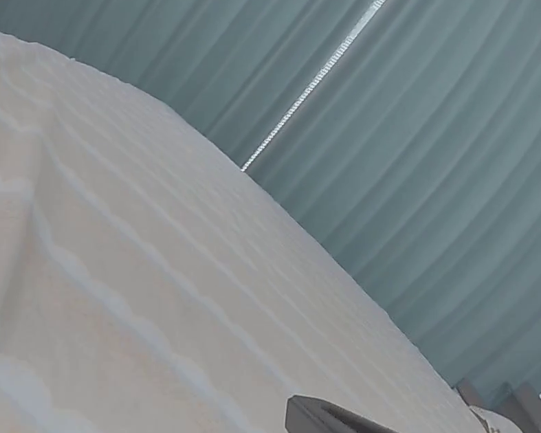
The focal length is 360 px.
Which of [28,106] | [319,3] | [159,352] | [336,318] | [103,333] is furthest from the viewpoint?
[319,3]

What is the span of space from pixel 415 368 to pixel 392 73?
0.996 m

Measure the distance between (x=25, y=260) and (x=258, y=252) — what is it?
1.153ft

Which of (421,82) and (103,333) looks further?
(421,82)

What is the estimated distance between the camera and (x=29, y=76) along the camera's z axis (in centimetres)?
33.0

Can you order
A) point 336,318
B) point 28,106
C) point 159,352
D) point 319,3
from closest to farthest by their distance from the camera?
1. point 159,352
2. point 28,106
3. point 336,318
4. point 319,3

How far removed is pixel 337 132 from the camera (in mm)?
1384

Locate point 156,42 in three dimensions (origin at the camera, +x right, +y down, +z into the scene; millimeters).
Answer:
(-427, -735, 1369)

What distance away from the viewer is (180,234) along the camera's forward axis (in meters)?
0.303

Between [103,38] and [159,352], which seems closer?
[159,352]

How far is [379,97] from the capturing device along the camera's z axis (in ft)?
4.447

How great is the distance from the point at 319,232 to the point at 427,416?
90.8 cm

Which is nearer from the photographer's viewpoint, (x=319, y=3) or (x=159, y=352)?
(x=159, y=352)

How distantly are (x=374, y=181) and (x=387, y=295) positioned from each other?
17.27 inches

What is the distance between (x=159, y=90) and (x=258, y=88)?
0.403 m

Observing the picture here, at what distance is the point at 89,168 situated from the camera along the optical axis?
260 millimetres

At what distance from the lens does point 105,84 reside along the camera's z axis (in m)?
0.651

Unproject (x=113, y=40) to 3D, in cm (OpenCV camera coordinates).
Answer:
(-62.6, -79.3, 137.5)

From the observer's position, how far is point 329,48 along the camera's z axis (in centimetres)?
134.0

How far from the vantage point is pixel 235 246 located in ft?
1.334

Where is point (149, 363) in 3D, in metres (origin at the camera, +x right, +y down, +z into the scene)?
(-0.051, 0.068, 0.149)

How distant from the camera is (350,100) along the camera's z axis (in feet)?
4.473

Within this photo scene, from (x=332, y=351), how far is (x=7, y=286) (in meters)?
0.352
